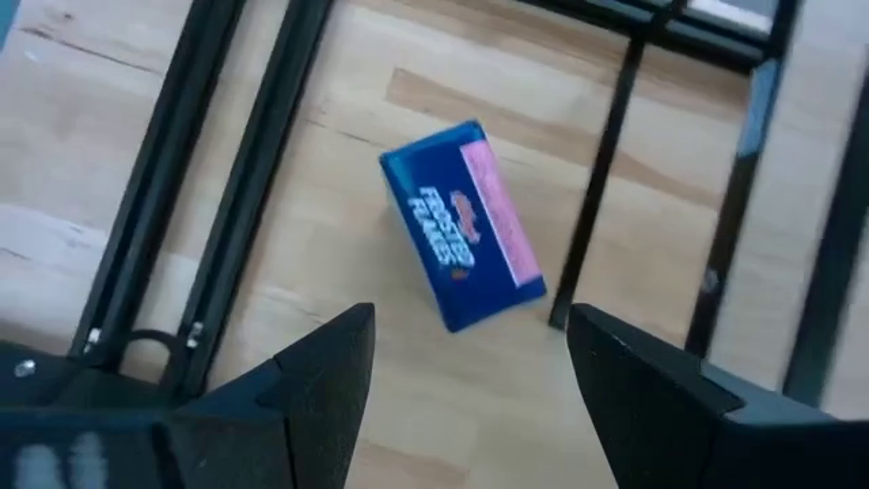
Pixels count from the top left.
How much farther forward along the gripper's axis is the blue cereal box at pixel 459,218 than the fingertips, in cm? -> 5.6cm from the fingertips.
